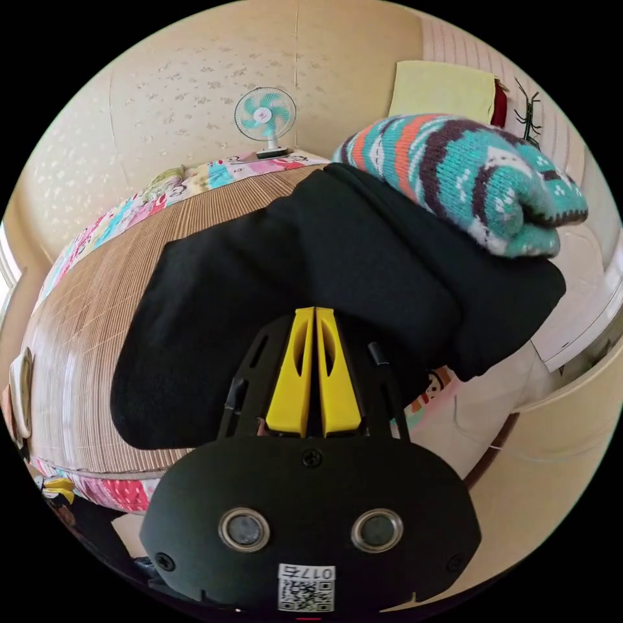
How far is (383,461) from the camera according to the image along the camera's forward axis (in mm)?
42

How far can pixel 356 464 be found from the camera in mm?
42
